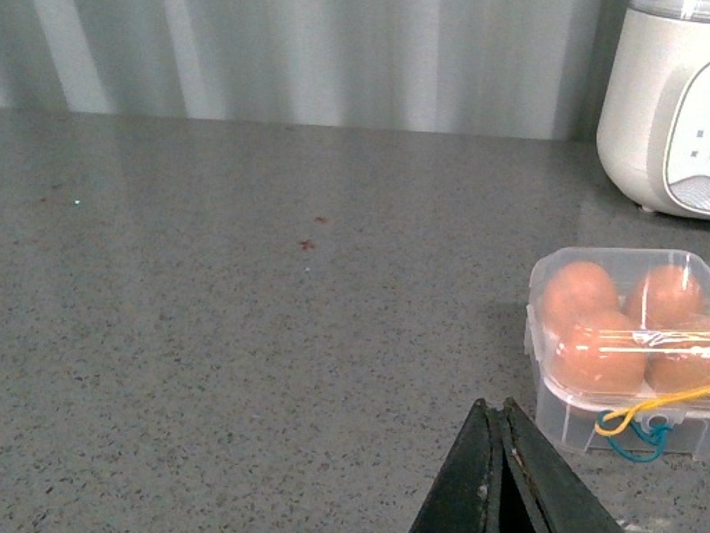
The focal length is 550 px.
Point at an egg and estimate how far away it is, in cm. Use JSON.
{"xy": [598, 357], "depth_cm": 24.0}
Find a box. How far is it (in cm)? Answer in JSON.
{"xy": [629, 326], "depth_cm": 24.6}
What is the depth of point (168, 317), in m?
0.342
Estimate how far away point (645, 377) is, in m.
0.239
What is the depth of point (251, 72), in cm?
70.5
